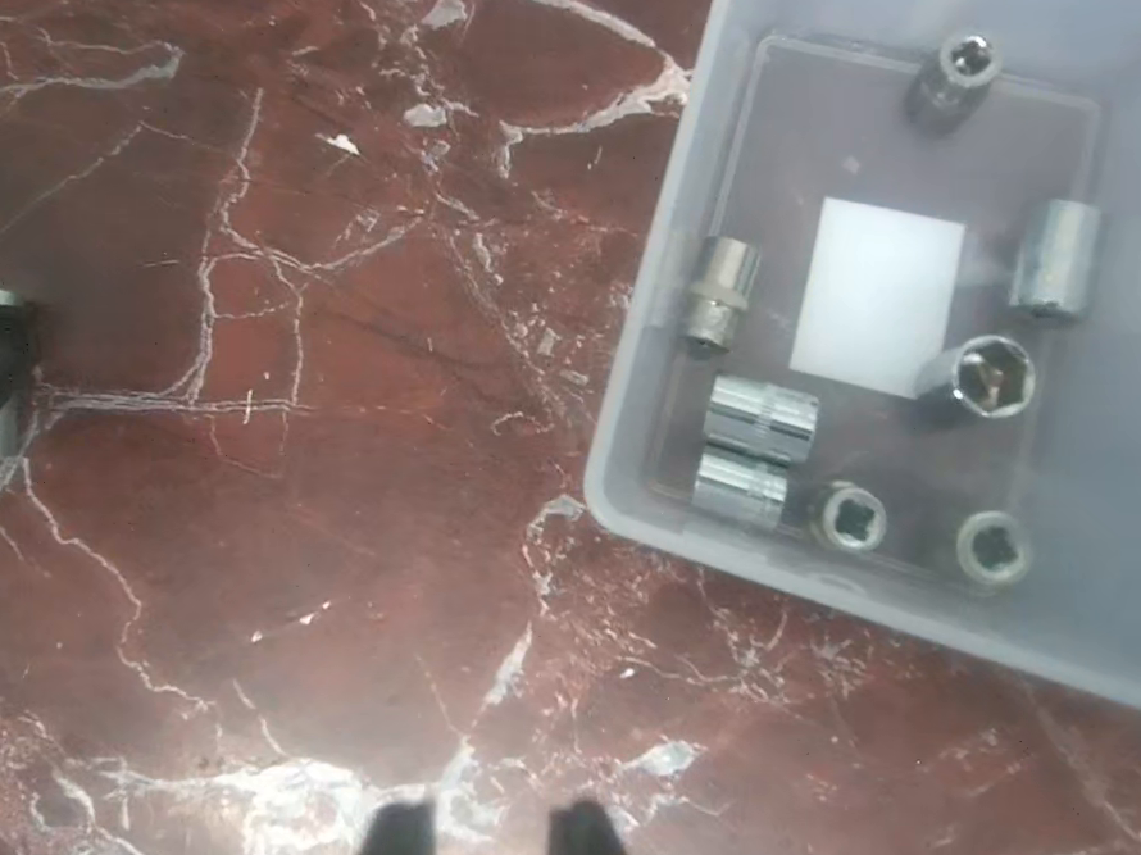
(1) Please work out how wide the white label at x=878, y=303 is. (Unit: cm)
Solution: I'd say 3.7 cm.
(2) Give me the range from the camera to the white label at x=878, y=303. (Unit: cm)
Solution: 22.8 cm from the camera.
